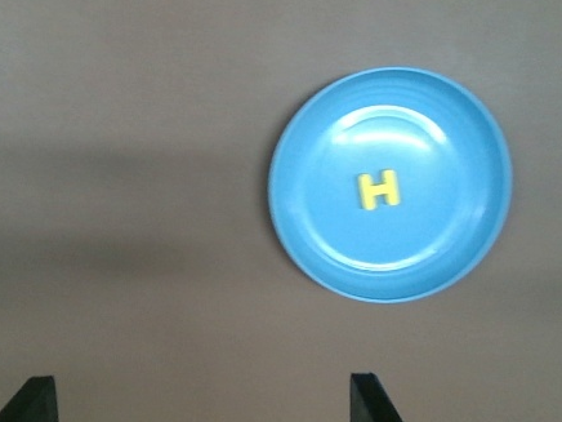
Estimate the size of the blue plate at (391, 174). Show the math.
Actual span ~ 19.9 cm
Edges: (270, 185), (511, 185)
Apparent span = 511 - 270 = 241 px
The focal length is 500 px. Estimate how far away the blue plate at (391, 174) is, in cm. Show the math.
Depth = focal length * actual span / apparent span = 500 * 19.9 / 241 = 41.3 cm
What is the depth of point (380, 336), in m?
0.460
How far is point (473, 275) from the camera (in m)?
0.448
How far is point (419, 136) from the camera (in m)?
0.425
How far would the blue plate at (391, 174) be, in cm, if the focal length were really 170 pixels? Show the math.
Depth = focal length * actual span / apparent span = 170 * 19.9 / 241 = 14.0 cm
